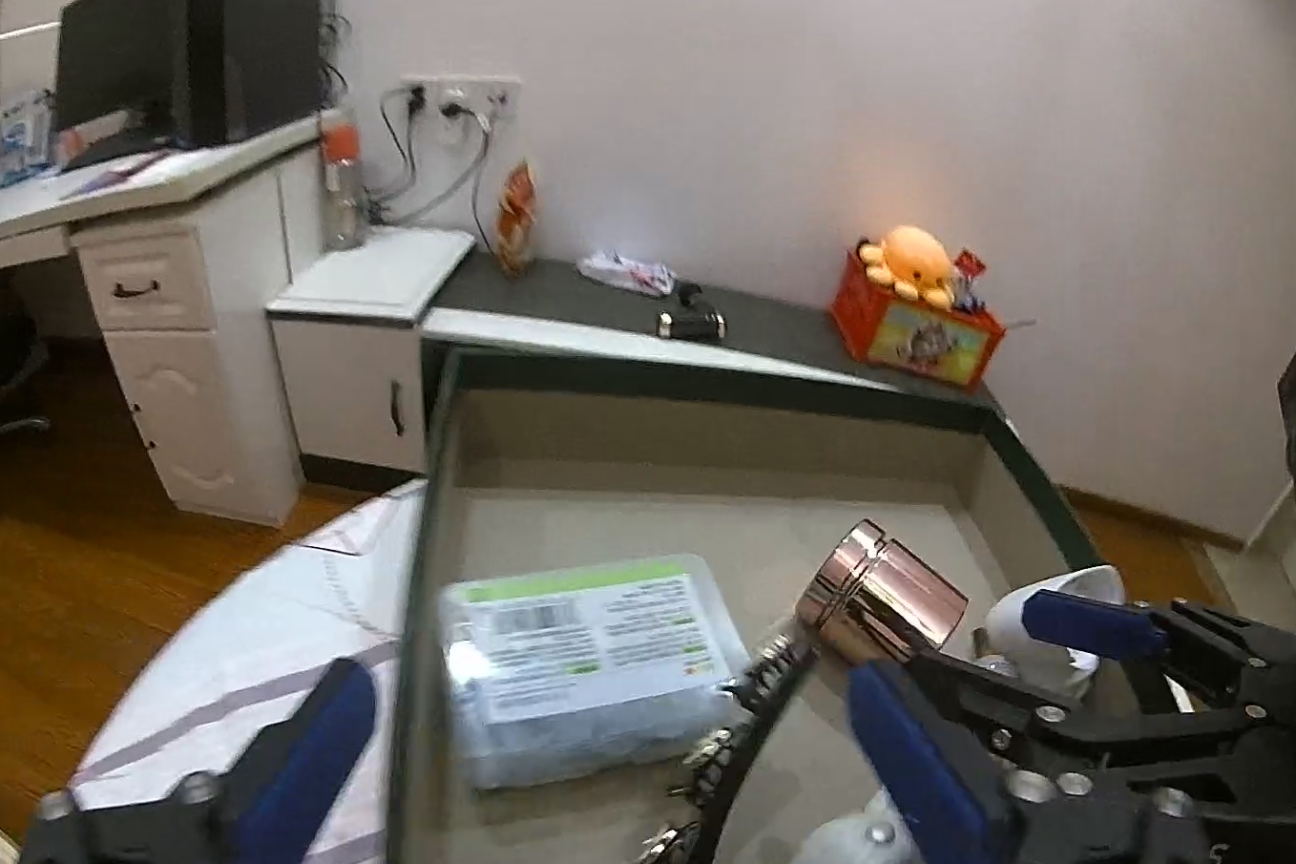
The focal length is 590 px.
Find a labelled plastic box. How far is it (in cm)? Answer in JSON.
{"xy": [575, 660], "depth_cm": 16.3}
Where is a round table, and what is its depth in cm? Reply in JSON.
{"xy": [261, 631], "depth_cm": 18.7}
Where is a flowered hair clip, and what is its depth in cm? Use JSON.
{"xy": [719, 784], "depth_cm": 14.2}
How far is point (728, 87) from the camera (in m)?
0.922
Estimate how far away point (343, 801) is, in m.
0.151
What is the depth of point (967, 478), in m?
0.284
